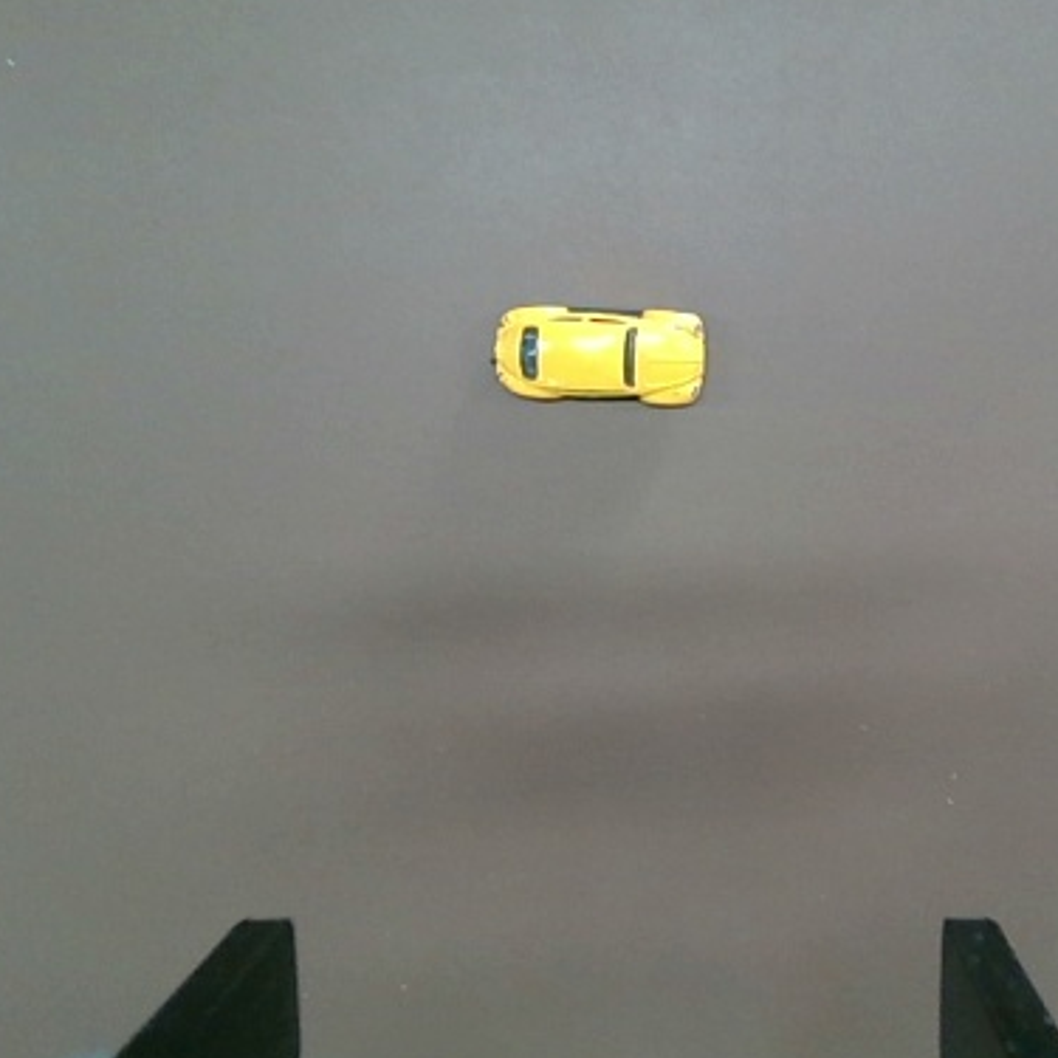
Set the gripper width for the yellow beetle car: how wide is it? Roughly is fine.

0.04 metres

What is the maximum extent of the yellow beetle car? Roughly is fine.

0.10 metres

Quick one: depth of the yellow beetle car? Roughly is fine.

0.53 metres

